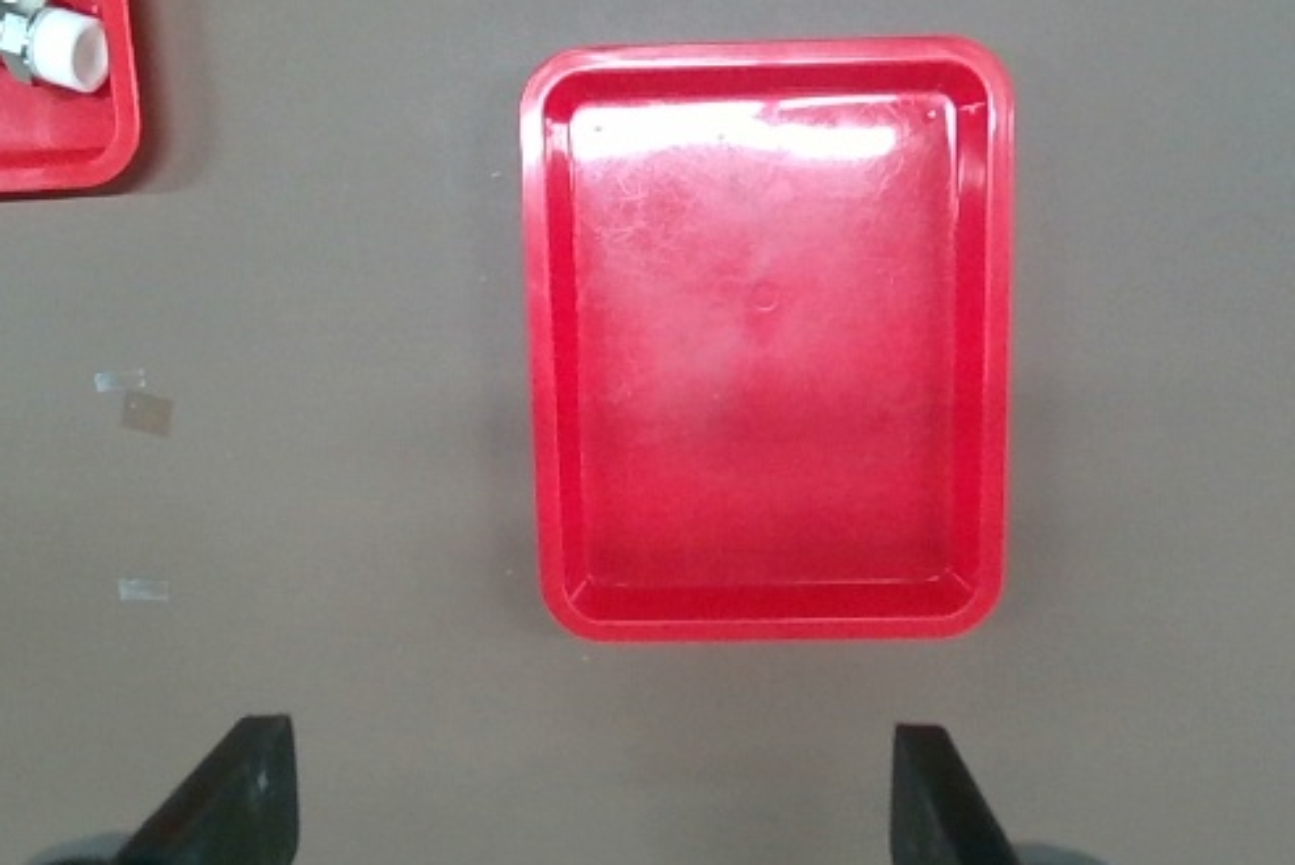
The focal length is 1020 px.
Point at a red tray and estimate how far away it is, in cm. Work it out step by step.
Location: (765, 224)
Endpoints: (764, 44), (782, 638)
Size in pixels = √((782 - 764)² + (638 - 44)²) = 594 px
Actual size ≈ 32.9 cm
Distance from the camera = focal length × actual size / size in pixels = 1020 × 32.9 / 594 = 56.5 cm
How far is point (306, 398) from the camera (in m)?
0.61
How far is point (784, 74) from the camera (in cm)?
54.6
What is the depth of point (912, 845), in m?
0.14
